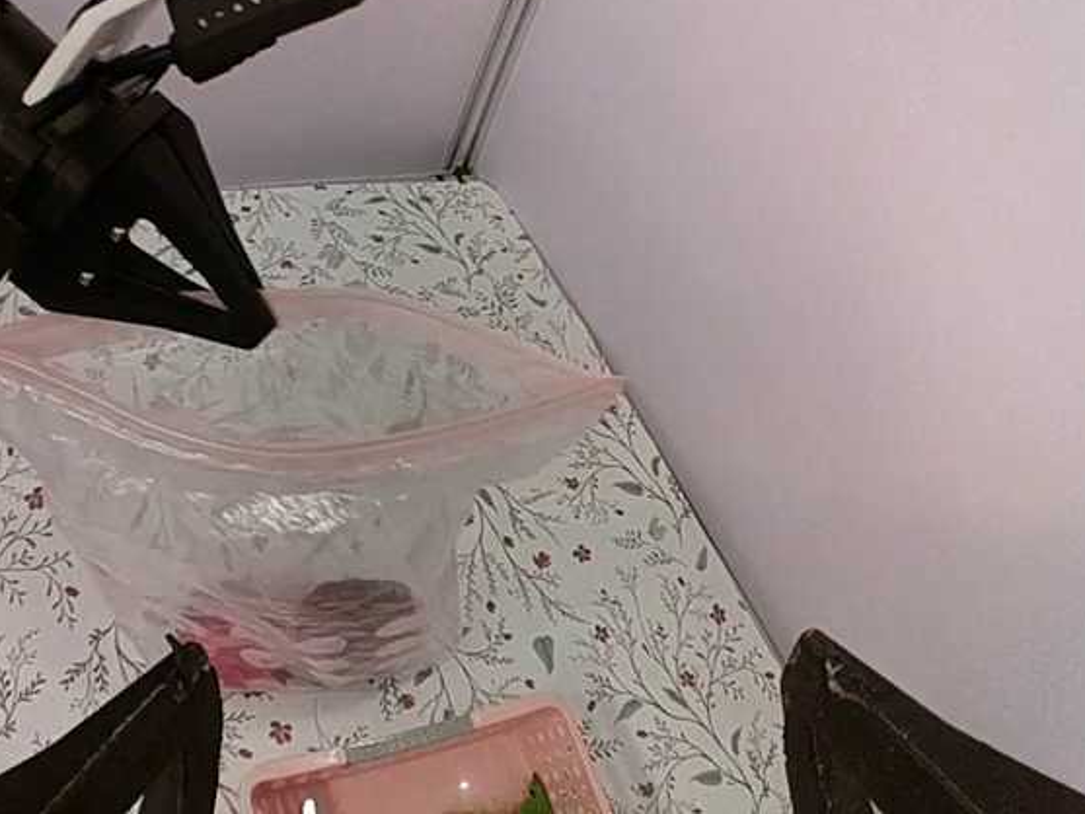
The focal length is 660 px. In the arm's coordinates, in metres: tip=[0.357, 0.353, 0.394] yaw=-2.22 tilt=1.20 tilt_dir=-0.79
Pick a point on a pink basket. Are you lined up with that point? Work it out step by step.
Pink basket: pixel (478, 760)
Where the gripper would land, going straight down: (311, 790)
Error right in the picture ~ 0.117 m
Error up in the picture ~ 0.030 m
Picture right, in the arm's axes = (cos(yaw), sin(yaw)) = (cos(-2.22), sin(-2.22)) = (-0.605, -0.797)
Picture up, in the arm's axes = (-sin(yaw), cos(yaw)) = (0.797, -0.605)
Move = error right * picture right + error up * picture up = 0.117 * (-0.605, -0.797) + 0.030 * (0.797, -0.605) = (-0.047, -0.111) m
Target = tip + move = (0.357, 0.353) + (-0.047, -0.111) = (0.310, 0.242) m
Distance to move = sqrt((-0.047)**2 + (-0.111)**2) = 0.121 m
Lined up (within 0.02 m)? 0.121 >= 0.02, so no
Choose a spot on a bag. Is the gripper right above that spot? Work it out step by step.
Bag: pixel (400, 404)
Where the gripper would land, going straight down: (311, 790)
Error right in the picture ~ -0.005 m (measured parallel to the ground, though from here the point appears right of the landing spot)
Error up in the picture ~ 0.112 m
Picture right, in the arm's axes = (cos(yaw), sin(yaw)) = (cos(-2.22), sin(-2.22)) = (-0.605, -0.797)
Picture up, in the arm's axes = (-sin(yaw), cos(yaw)) = (0.797, -0.605)
Move = error right * picture right + error up * picture up = -0.005 * (-0.605, -0.797) + 0.112 * (0.797, -0.605) = (0.092, -0.064) m
Target = tip + move = (0.357, 0.353) + (0.092, -0.064) = (0.449, 0.289) m
Distance to move = sqrt(0.092**2 + (-0.064)**2) = 0.112 m
Lined up (within 0.02 m)? 0.112 >= 0.02, so no
